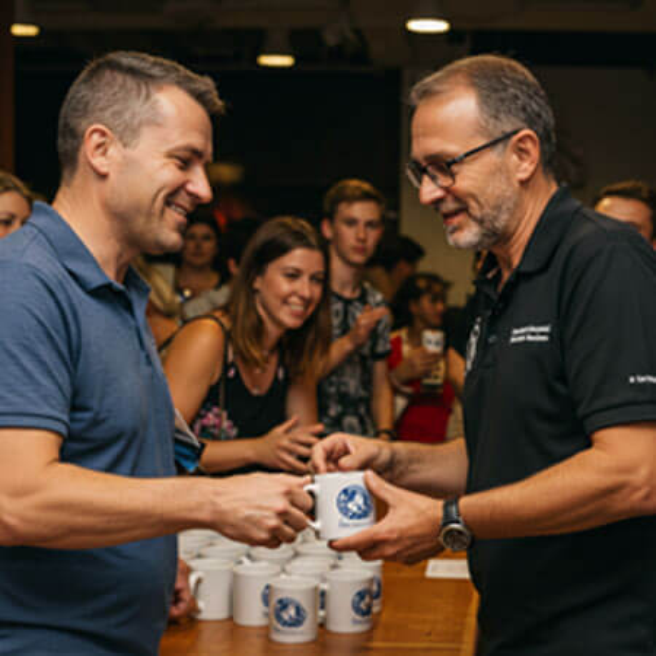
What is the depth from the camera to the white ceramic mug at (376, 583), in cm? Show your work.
Edges: (337, 554), (380, 611)
Real span across the view ≈ 16.6 cm
Span in the image = √((380 − 337)² + (611 − 554)²) = 71 px
Focal length ≈ 960 px
Depth = focal length × real span / span in the image = 960 × 16.6 / 71 = 224.5 cm
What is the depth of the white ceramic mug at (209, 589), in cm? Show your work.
Edges: (211, 557), (211, 621)
Real span across the view ≈ 14.0 cm
Span in the image = 621 − 557 = 64 px
Depth = focal length × real span / span in the image = 960 × 14.0 / 64 = 210.0 cm
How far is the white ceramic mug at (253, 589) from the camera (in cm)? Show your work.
Edges: (256, 561), (256, 627)
Real span across the view ≈ 14.2 cm
Span in the image = 627 − 561 = 66 px
Depth = focal length × real span / span in the image = 960 × 14.2 / 66 = 206.5 cm
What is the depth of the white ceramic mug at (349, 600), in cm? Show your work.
Edges: (349, 567), (349, 634)
Real span across the view ≈ 14.4 cm
Span in the image = 634 − 567 = 67 px
Depth = focal length × real span / span in the image = 960 × 14.4 / 67 = 206.3 cm
